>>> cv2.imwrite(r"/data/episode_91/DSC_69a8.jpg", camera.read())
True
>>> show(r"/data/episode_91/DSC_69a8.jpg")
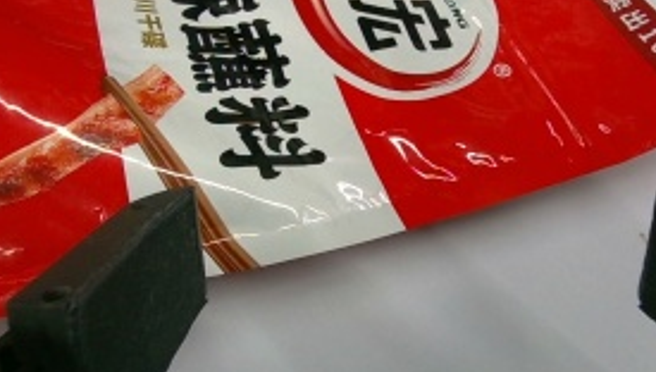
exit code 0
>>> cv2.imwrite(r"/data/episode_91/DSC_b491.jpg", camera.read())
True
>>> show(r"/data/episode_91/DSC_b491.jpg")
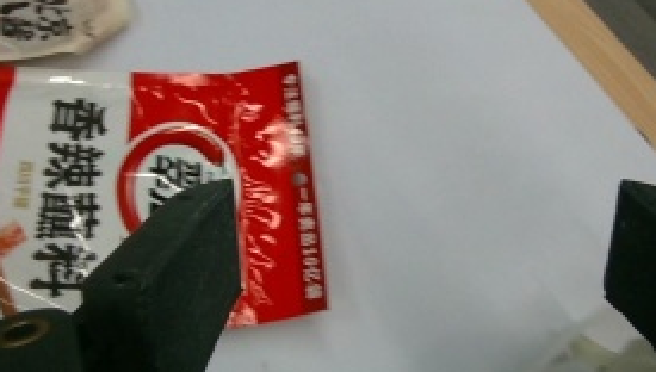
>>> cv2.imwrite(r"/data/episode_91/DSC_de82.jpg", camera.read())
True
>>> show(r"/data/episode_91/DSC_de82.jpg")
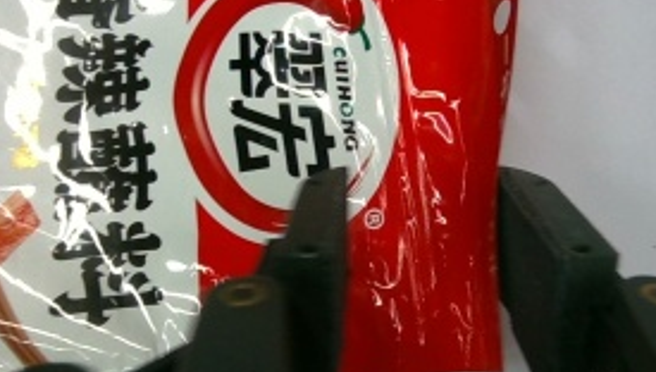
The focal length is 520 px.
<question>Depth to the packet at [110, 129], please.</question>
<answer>5.9 inches</answer>
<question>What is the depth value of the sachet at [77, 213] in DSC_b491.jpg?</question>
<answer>10.8 inches</answer>
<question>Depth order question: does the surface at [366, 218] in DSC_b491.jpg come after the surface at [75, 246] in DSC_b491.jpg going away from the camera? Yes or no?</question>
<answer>Yes</answer>
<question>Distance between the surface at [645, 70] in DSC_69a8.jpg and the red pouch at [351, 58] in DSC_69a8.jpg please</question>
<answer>3.4 inches</answer>
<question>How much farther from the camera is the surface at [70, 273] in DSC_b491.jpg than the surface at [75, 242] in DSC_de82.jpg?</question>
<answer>4.6 inches</answer>
